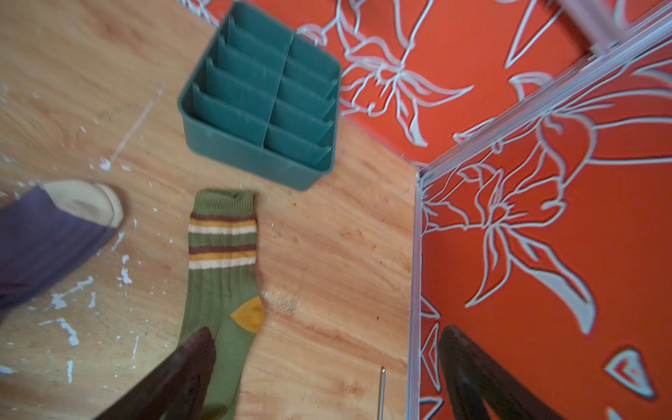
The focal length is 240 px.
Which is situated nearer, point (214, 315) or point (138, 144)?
point (214, 315)

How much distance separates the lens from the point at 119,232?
294 millimetres

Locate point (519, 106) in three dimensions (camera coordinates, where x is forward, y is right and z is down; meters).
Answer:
(0.495, 0.403, -0.190)

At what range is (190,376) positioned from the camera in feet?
0.257

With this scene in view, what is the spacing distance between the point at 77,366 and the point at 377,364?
37.7 centimetres

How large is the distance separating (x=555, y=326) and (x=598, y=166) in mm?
237

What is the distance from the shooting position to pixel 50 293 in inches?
9.72

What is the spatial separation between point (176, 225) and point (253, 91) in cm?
23.6

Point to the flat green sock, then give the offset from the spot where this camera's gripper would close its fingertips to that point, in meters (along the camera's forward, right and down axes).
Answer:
(222,276), offset (0.222, -0.140, 0.042)

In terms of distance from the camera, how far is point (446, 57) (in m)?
0.473

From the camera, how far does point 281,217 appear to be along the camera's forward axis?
16.04 inches

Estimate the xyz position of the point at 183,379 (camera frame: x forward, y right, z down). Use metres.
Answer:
(0.075, -0.046, 0.053)

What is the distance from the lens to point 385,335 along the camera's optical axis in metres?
0.414

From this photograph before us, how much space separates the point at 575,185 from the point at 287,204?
471mm

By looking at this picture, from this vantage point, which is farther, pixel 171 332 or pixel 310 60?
pixel 310 60

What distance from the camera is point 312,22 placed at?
1.589 ft

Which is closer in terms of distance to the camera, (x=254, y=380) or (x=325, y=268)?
(x=254, y=380)

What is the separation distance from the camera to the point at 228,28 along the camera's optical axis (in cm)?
41.8
